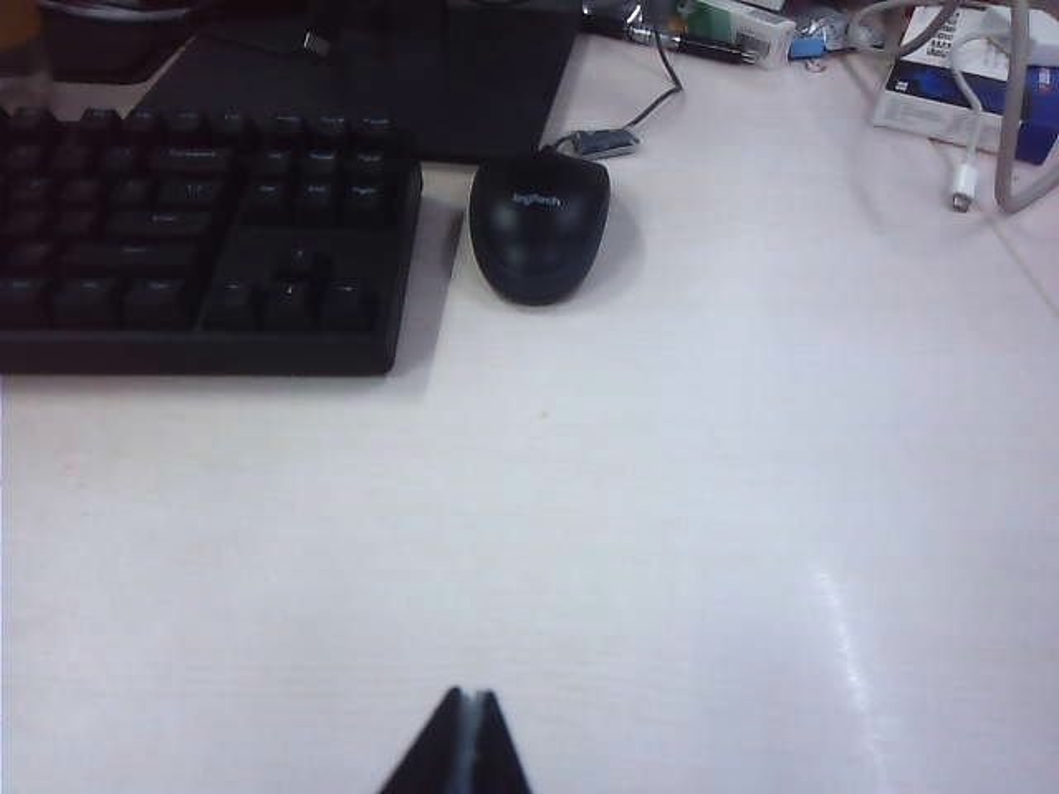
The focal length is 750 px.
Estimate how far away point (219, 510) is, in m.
0.239
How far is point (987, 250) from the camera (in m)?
0.363
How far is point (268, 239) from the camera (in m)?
0.296
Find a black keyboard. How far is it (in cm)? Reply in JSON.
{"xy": [189, 240], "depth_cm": 28.5}
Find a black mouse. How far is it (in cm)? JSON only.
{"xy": [538, 205], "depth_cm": 31.5}
